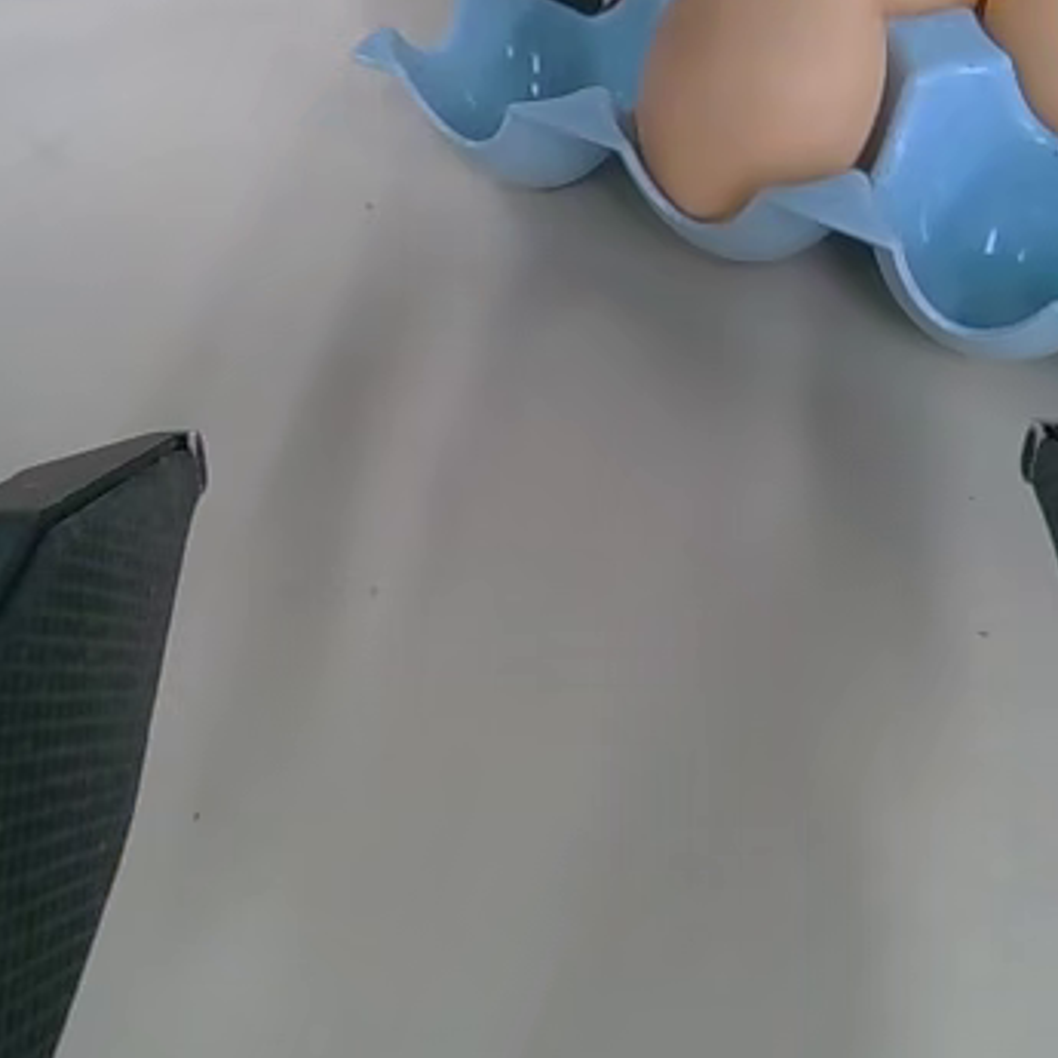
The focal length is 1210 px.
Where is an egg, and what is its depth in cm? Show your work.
Pixel: (771, 47)
Edges: (636, 118), (881, 20)
Span in the image = √((881 − 636)² + (118 − 20)²) = 264 px
True span ≈ 4.3 cm
Depth = focal length × true span ÷ span in the image = 1210 × 4.3 ÷ 264 = 19.7 cm
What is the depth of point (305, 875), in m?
0.147
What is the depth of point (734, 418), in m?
0.197
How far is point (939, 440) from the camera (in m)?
0.195
